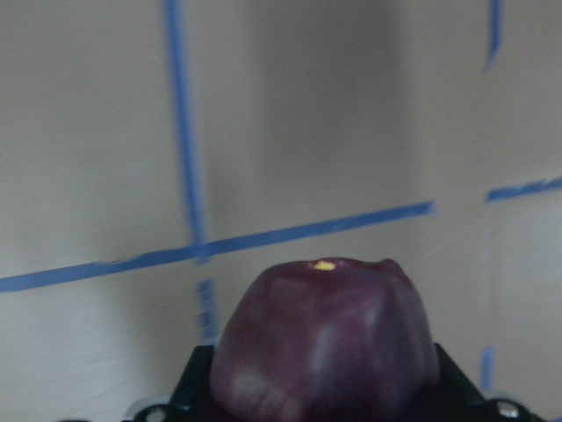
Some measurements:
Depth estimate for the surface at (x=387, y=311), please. About 13.5 centimetres.
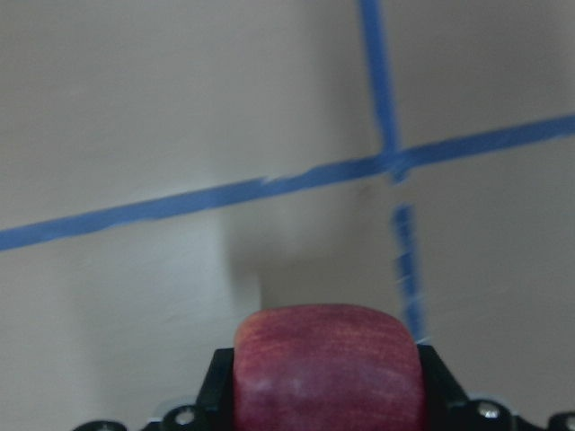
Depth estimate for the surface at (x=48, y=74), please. About 21.5 centimetres.
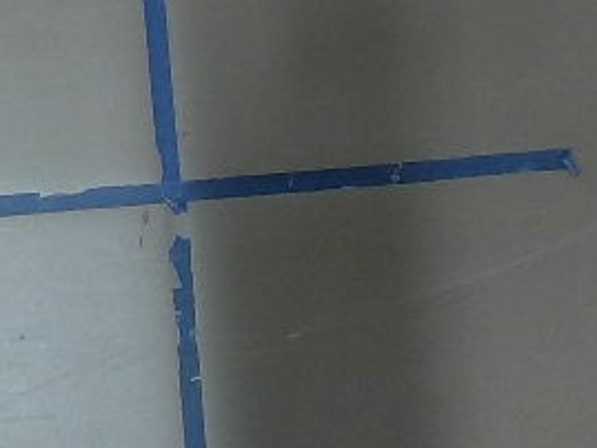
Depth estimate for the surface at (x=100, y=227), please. About 48.0 centimetres.
